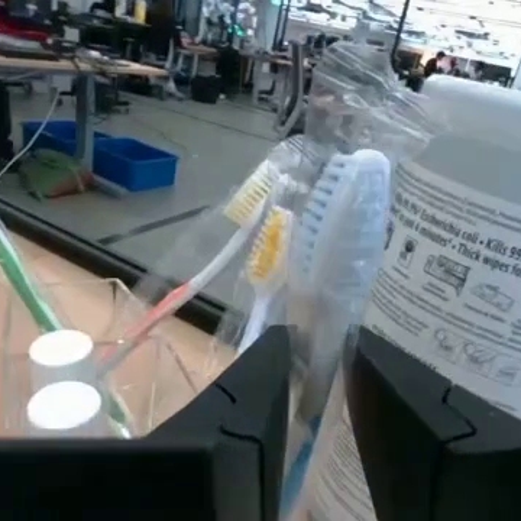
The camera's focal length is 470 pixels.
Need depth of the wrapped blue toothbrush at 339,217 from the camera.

I'd say 9.5 cm.

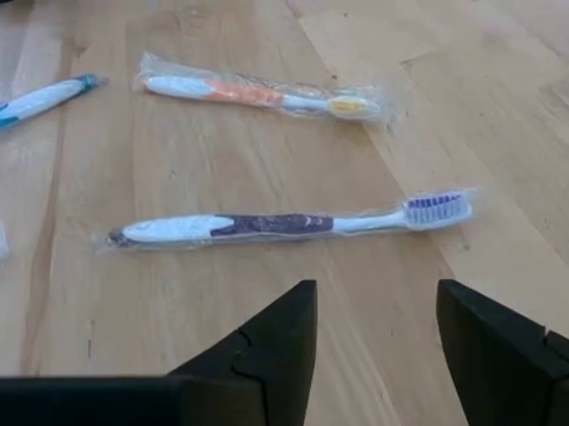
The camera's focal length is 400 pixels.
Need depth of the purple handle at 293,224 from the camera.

I'd say 19.6 cm.

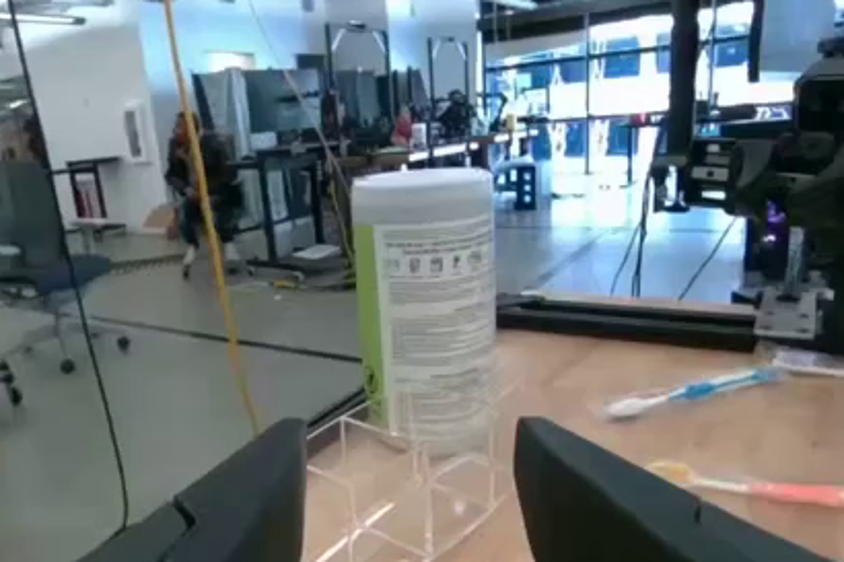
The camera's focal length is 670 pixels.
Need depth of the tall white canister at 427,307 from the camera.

I'd say 49.0 cm.

